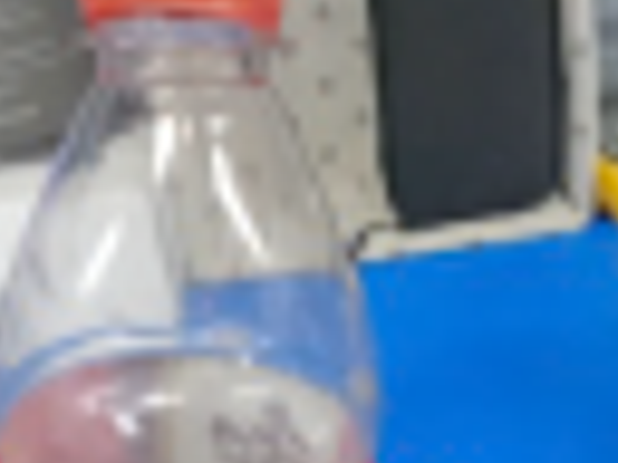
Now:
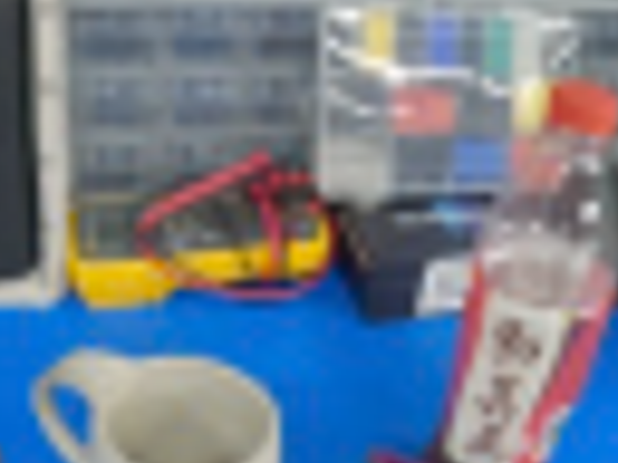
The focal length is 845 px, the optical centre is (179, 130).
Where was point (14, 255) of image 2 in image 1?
[536, 177]
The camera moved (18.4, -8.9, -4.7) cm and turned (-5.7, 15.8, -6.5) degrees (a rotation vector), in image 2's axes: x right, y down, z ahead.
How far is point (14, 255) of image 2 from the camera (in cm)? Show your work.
Same point in image 1: (536, 177)
Lens distortion: too large to triangulate
Depth ≈ 55.1 cm
